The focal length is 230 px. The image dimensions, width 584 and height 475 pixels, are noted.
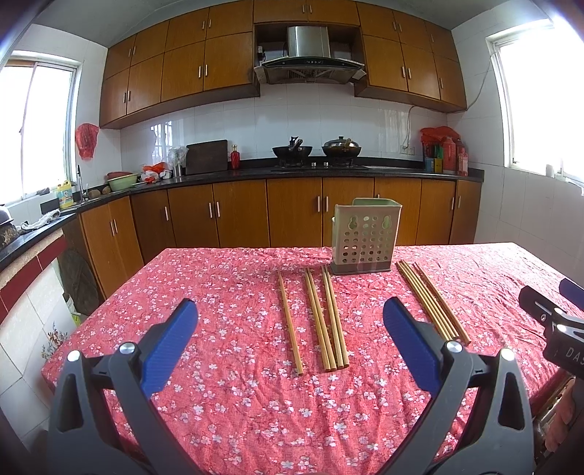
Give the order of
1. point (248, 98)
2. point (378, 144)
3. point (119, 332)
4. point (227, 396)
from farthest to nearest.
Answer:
point (378, 144) → point (248, 98) → point (119, 332) → point (227, 396)

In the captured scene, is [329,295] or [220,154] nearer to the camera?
[329,295]

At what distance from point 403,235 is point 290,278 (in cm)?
147.2

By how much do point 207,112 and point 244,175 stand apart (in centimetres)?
96.0

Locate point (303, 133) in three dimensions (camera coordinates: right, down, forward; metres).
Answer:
(0.111, -0.936, 1.859)

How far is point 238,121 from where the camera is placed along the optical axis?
180.7 centimetres

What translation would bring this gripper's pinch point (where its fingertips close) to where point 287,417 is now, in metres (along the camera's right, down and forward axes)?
(-0.004, 0.140, 0.038)

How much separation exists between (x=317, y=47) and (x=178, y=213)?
1.73 metres

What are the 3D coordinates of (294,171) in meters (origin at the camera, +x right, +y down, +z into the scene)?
(0.022, -0.452, 1.466)

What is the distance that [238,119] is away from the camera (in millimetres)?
1801

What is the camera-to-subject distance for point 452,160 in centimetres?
155.2

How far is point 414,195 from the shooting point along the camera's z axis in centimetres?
149.4

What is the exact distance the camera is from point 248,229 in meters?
1.56

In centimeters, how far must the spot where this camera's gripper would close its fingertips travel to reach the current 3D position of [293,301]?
24.1

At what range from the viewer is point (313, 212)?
60.32 inches

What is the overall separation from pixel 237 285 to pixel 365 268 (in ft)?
0.84

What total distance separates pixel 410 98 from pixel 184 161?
2163 mm

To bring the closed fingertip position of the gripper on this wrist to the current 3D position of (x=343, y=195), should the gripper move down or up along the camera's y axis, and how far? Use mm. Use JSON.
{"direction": "up", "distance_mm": 328}

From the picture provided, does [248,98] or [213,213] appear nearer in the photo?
[213,213]

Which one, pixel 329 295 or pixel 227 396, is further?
pixel 329 295

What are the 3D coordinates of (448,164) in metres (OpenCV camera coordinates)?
(1.433, -0.670, 1.602)

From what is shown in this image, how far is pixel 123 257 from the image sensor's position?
136.3 centimetres

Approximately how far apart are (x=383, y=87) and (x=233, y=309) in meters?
1.88

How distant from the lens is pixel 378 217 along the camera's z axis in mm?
394

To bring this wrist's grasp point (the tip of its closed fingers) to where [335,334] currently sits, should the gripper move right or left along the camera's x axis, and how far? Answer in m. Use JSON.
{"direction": "right", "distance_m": 0.060}

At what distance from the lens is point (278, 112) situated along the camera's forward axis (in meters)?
1.79

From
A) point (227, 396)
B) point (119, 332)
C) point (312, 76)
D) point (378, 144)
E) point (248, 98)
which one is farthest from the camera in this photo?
point (378, 144)
